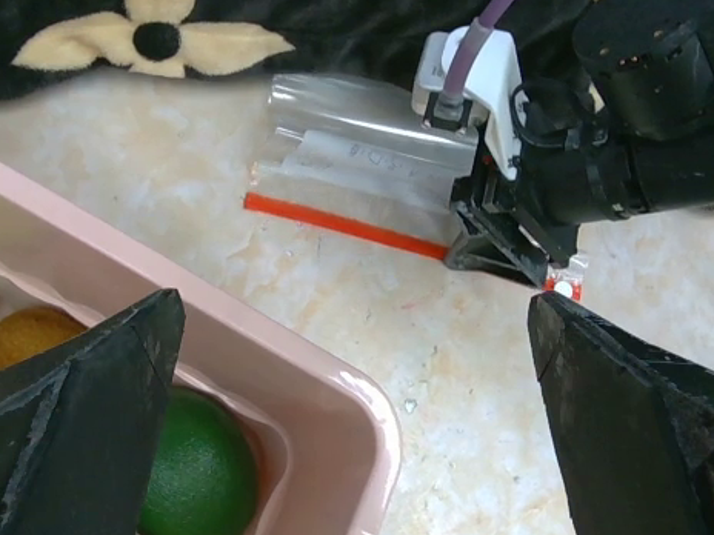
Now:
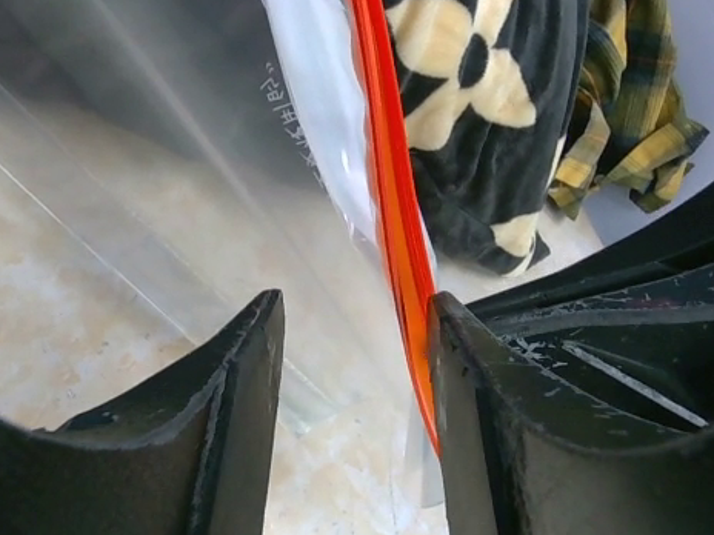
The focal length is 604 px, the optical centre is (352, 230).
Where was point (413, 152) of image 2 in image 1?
hidden
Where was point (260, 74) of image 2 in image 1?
hidden
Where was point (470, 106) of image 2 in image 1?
hidden
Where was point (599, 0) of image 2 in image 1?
out of view
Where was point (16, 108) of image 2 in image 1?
[327, 80]
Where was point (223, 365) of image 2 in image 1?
on the gripper
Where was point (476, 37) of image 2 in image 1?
out of view
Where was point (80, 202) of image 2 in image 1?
[368, 140]
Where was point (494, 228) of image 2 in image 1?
hidden
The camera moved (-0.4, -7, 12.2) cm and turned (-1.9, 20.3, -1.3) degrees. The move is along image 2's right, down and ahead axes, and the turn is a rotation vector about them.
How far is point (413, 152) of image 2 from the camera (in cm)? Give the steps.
Same point in image 1: hidden, so can't triangulate
Depth ~ 38.5 cm
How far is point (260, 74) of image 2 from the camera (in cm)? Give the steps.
Same point in image 1: hidden, so can't triangulate
Depth ~ 29.4 cm
